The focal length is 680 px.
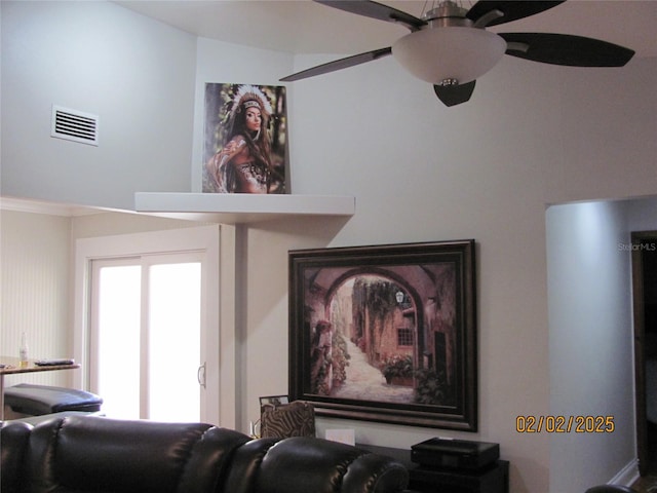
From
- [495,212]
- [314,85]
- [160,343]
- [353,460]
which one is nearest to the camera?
[353,460]

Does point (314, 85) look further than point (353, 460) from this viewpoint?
Yes

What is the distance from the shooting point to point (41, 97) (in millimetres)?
3652

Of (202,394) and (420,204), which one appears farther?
(202,394)

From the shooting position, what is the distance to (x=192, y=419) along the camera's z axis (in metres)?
5.39

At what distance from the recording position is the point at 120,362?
6.09 m

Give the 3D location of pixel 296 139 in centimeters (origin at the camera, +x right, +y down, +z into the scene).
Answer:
(-22, -72, 458)

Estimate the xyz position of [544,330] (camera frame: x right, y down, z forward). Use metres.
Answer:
(1.14, 0.44, 3.63)

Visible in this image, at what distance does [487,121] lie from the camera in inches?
153

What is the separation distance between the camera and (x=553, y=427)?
363 centimetres

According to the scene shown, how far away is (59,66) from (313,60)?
1.61 metres

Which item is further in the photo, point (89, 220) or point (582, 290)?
point (89, 220)

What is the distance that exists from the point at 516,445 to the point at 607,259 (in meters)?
1.94

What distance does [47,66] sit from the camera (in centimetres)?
369

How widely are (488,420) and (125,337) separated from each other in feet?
11.5

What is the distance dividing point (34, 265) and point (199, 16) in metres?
3.41

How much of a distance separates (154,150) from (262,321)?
1.36 m

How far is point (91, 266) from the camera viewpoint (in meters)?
6.45

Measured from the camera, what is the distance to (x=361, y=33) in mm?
3867

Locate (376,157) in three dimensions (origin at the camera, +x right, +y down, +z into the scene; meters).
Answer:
(0.30, -0.56, 4.28)

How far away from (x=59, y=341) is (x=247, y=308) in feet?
8.70

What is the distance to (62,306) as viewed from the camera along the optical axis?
6551 millimetres

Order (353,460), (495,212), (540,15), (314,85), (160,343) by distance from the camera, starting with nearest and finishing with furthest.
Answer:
(353,460)
(540,15)
(495,212)
(314,85)
(160,343)
